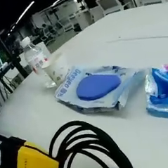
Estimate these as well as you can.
Prompt: At what distance from the camera does point x=150, y=3 appear? [feet]
Response: 7.1 feet

Prompt: Say the depth of point x=14, y=95. [feet]
Response: 2.3 feet

Prompt: Estimate the camera's range to point x=100, y=4. [feet]
Response: 9.3 feet

